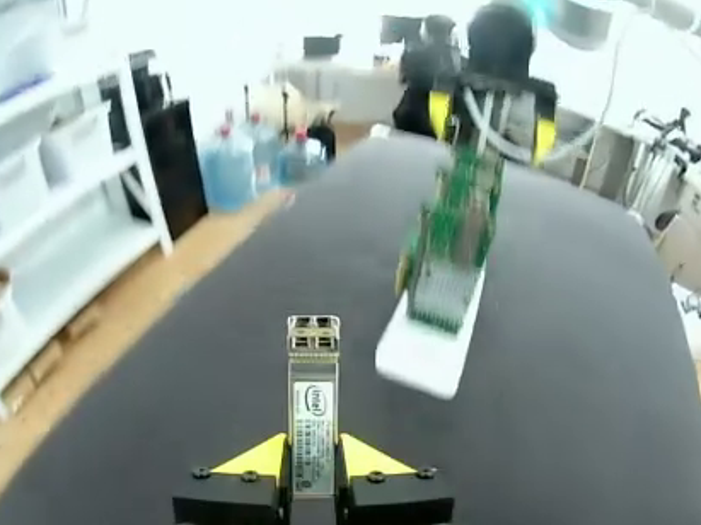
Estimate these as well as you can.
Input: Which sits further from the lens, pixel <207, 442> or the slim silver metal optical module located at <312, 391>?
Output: pixel <207, 442>
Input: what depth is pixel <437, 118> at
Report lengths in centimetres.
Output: 32.6 cm
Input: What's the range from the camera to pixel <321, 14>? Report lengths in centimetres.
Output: 285.0 cm
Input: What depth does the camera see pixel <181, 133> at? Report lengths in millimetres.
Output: 1573 mm
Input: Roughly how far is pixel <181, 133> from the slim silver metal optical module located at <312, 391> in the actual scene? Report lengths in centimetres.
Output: 182.5 cm
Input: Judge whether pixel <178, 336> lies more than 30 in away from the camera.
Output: no
